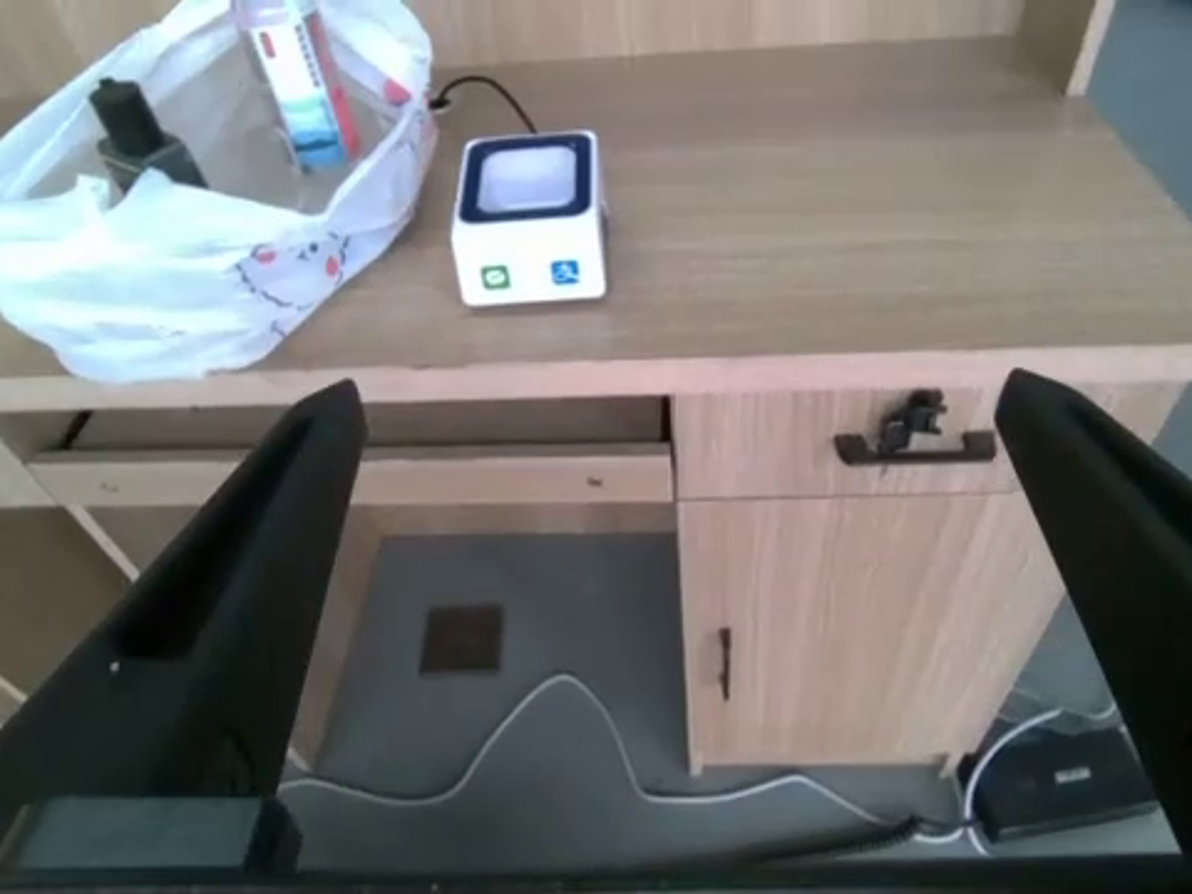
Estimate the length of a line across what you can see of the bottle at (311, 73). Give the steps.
Real span ≈ 4.7 cm
Opposite edges: (270, 88), (334, 66)
Span in pixels = √((334 − 270)² + (88 − 66)²) = 68 px
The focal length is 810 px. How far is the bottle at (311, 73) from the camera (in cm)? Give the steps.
Depth = focal length × real span / span in pixels = 810 × 4.7 / 68 = 56.0 cm
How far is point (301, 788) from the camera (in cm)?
109.7
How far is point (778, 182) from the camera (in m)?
0.621
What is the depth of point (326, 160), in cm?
60.6
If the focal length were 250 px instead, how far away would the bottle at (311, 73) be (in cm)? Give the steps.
Depth = focal length × real span / span in pixels = 250 × 4.7 / 68 = 17.3 cm
